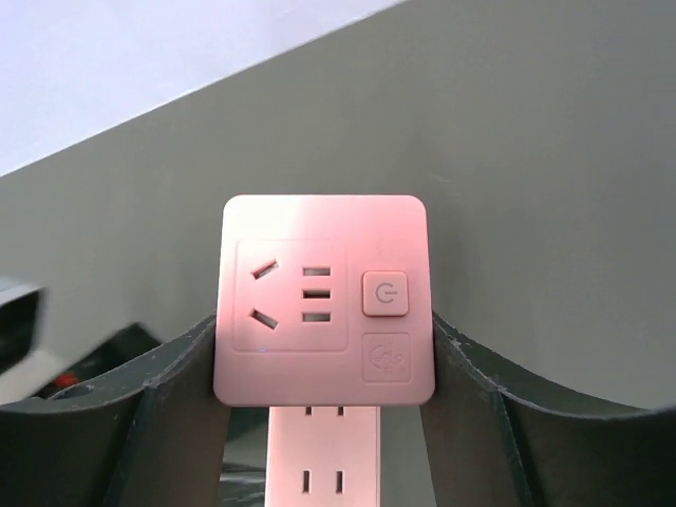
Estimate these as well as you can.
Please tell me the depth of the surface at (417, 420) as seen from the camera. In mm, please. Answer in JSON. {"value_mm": 247}
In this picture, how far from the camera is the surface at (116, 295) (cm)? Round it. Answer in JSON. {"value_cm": 37}
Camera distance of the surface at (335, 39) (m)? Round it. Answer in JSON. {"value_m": 0.34}
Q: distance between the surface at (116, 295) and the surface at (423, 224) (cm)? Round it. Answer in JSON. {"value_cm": 34}
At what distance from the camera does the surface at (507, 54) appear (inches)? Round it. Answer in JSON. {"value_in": 11}
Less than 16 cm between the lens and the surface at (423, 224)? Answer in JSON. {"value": true}
